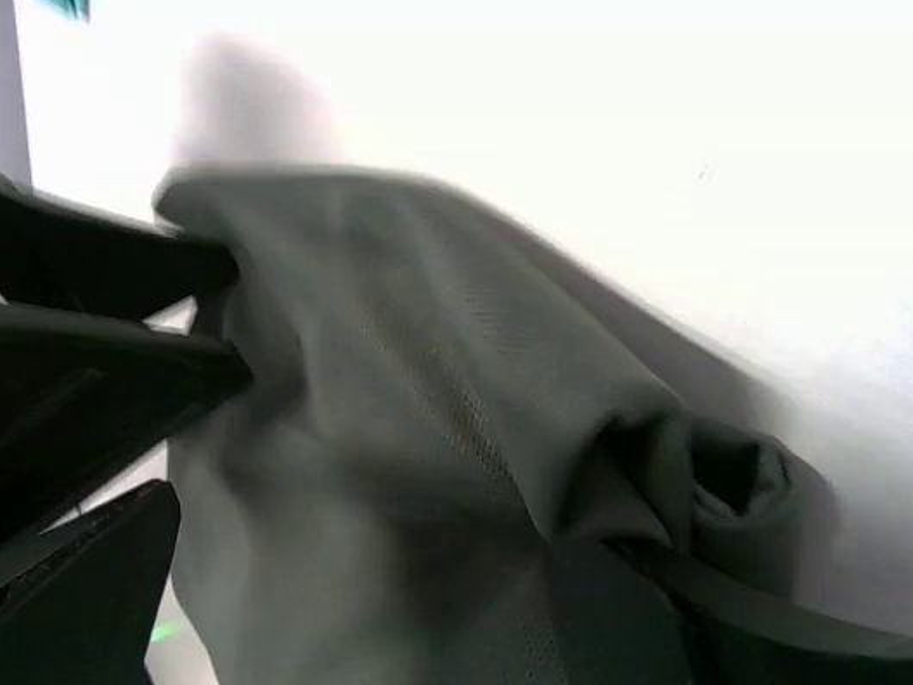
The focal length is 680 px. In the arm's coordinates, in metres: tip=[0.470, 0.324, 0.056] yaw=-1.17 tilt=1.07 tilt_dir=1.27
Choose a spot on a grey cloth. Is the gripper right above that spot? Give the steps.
Grey cloth: pixel (442, 417)
Going straight down, the gripper lands at: (423, 476)
Gap right in the picture ~ 0.005 m
Gap up in the picture ~ 0.015 m
Picture right, in the arm's axes = (cos(yaw), sin(yaw)) = (cos(-1.17), sin(-1.17)) = (0.390, -0.921)
Picture up, in the arm's axes = (-sin(yaw), cos(yaw)) = (0.921, 0.390)
Move = gap right * picture right + gap up * picture up = 0.005 * (0.390, -0.921) + 0.015 * (0.921, 0.390) = (0.016, 0.001) m
New position = tip + move = (0.470, 0.324) + (0.016, 0.001) = (0.486, 0.325) m
Distance to move = sqrt(0.016**2 + 0.001**2) = 0.016 m
Lined up (within 0.02 m)? 0.016 < 0.02, so yes
